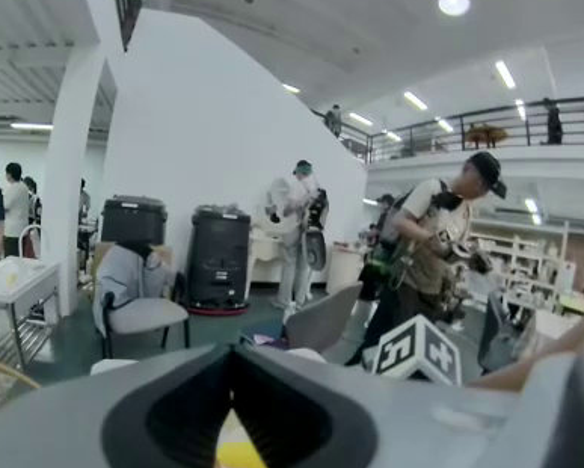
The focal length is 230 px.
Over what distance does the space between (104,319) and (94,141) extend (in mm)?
4709

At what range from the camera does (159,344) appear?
4.406ft

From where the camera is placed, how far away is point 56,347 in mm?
904

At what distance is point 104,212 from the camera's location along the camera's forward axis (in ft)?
4.752

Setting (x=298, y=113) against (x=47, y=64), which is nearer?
(x=47, y=64)

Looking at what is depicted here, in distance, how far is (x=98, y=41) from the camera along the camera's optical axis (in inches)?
41.73

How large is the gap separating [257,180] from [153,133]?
4.835 feet

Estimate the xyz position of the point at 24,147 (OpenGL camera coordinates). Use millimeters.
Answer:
(-5235, 1882, -2400)

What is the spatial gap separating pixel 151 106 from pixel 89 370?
274.6 cm

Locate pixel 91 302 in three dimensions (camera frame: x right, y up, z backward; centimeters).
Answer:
(-187.5, -69.0, -157.1)

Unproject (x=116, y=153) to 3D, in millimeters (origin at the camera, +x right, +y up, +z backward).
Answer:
(-1912, 948, -1970)

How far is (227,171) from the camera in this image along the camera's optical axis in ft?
9.083

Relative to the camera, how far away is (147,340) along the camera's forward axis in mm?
1345

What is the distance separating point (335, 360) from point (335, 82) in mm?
8298

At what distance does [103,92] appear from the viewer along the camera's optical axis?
6.182 ft

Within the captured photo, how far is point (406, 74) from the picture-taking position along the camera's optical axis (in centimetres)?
615.9

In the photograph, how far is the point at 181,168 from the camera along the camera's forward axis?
2.426 m

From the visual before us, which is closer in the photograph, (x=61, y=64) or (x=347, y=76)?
(x=61, y=64)

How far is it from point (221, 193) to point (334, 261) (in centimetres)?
207.5

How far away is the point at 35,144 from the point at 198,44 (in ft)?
13.153

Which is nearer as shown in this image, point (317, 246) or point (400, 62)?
point (317, 246)

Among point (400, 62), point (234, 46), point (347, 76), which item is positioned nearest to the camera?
point (234, 46)

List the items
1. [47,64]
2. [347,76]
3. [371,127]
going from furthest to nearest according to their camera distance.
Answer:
1. [371,127]
2. [347,76]
3. [47,64]
